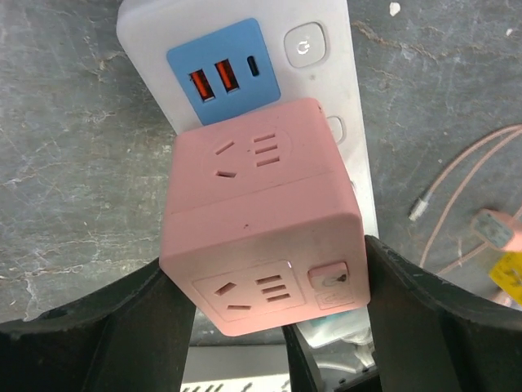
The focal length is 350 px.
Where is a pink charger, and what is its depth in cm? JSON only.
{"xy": [263, 255], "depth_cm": 10.4}
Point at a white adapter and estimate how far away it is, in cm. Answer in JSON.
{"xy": [232, 56], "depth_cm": 12.6}
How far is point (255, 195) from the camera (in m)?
0.107
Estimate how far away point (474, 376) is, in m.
0.061
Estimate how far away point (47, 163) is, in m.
0.157
